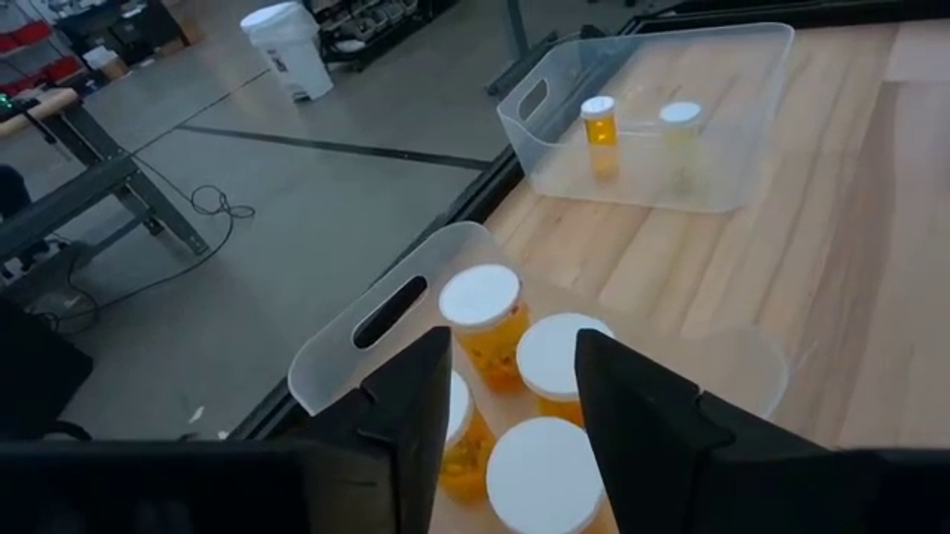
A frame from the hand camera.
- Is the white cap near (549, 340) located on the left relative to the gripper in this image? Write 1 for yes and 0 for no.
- 0
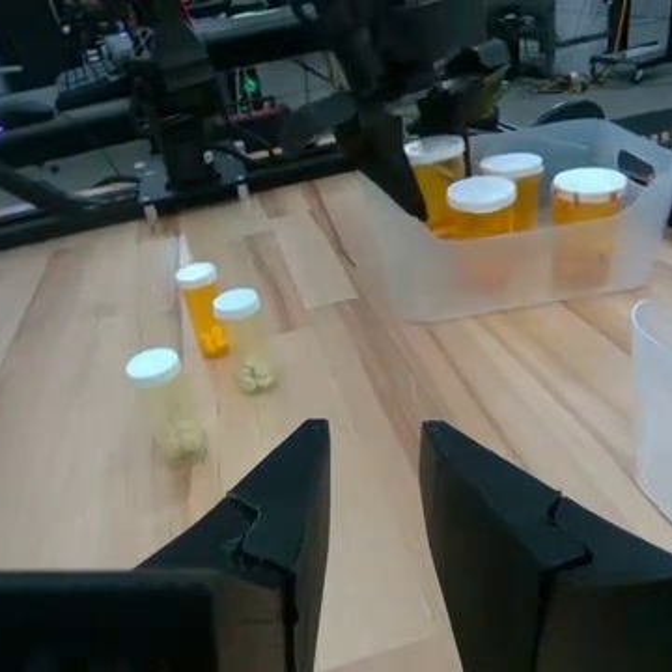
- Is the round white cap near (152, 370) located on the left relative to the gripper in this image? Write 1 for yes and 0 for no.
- 1
